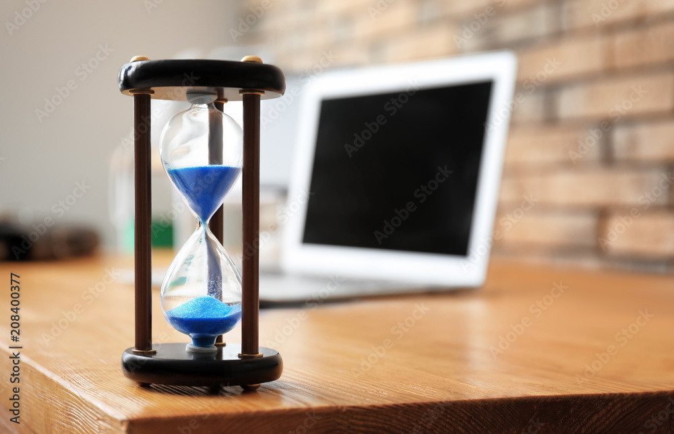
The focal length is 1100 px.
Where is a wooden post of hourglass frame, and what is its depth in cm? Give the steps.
Pixel: (249, 220)
Edge pixels: (249, 358), (252, 56)
Apparent size = sqrt((252 - 249)**2 + (358 - 56)**2) = 302 px
True size ~ 15.8 cm
Depth = focal length * true size / apparent size = 1100 * 15.8 / 302 = 57.5 cm
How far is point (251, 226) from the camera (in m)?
0.57
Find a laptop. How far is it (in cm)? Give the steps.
Pixel: (395, 178)
Edge pixels: (300, 302), (500, 51)
Apparent size = sqrt((500 - 300)**2 + (302 - 51)**2) = 321 px
True size ~ 31.7 cm
Depth = focal length * true size / apparent size = 1100 * 31.7 / 321 = 108.6 cm
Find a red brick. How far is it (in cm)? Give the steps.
Pixel: (546, 228)
Edge pixels: (495, 226), (596, 231)
Apparent size = sqrt((596 - 495)**2 + (231 - 226)**2) = 101 px
True size ~ 12.7 cm
Depth = focal length * true size / apparent size = 1100 * 12.7 / 101 = 138.3 cm
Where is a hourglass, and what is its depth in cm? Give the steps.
Pixel: (202, 191)
Edge pixels: (199, 61), (202, 385)
Apparent size = sqrt((202 - 199)**2 + (385 - 61)**2) = 324 px
True size ~ 17.0 cm
Depth = focal length * true size / apparent size = 1100 * 17.0 / 324 = 57.7 cm
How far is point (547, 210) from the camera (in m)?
1.37
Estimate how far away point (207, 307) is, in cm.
58.0
